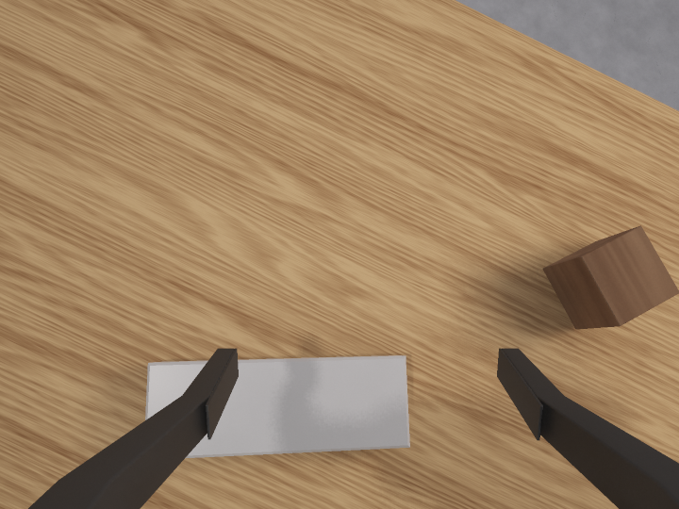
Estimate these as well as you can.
- camera-to-pixel column 251, row 144 distance: 260 mm
- farther item, pixel column 227, row 2 vs pixel column 635, row 305: pixel column 227, row 2
- the block at column 298, row 404 depth from viewpoint: 219 mm
- the cube at column 611, row 280 distance from the block at column 298, row 404: 154 mm
- the cube at column 611, row 280 camera depth: 230 mm
